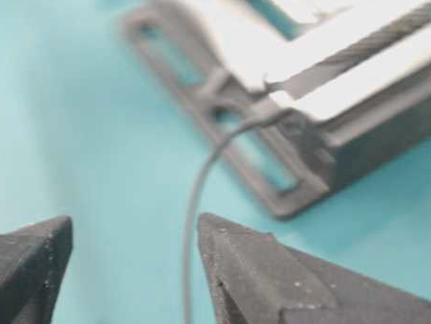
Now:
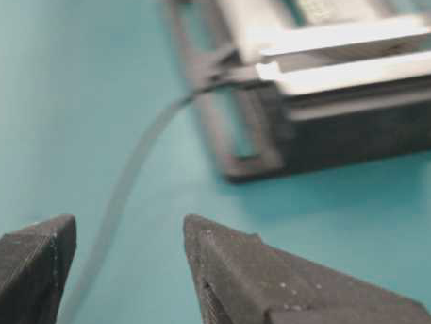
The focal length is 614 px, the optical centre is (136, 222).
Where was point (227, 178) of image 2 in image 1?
[276, 216]
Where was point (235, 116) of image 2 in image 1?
[260, 142]
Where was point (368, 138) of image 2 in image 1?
[411, 129]
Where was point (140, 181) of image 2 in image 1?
[188, 246]
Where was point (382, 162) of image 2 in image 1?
[426, 144]
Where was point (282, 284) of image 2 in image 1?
on the gripper
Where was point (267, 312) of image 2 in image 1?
on the gripper
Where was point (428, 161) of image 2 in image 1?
out of view
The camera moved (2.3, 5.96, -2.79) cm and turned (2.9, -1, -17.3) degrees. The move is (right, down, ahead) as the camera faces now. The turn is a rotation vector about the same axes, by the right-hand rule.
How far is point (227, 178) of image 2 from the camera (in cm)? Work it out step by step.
Same point in image 1: (276, 216)
Lens distortion: small
With the camera's turn undone = (276, 216) rotated by (-2.9, 1, 17.3) degrees = (278, 290)
Shift in y = 290 − 178 = 112 px
Pixels from centre = 290 − 222 = 68 px
Depth = (focal length × move down − pixels from centre × move ahead) / shift = (614 × 5.96 − 68 × (-2.79)) / 112 = (3659.44 − (-189.72)) / 112 = 3849.16 / 112 = 34.4 cm
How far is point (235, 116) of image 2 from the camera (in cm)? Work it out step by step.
Same point in image 1: (260, 142)
Lens distortion: small
With the camera's turn undone = (260, 142) rotated by (-2.9, 1, 17.3) degrees = (284, 215)
Shift in y = 215 − 116 = 99 px
Pixels from centre = 215 − 222 = -7 px
Depth = (focal length × move down − pixels from centre × move ahead) / shift = (614 × 5.96 − (-7) × (-2.79)) / 99 = (3659.44 − 19.53) / 99 = 3639.91 / 99 = 36.8 cm
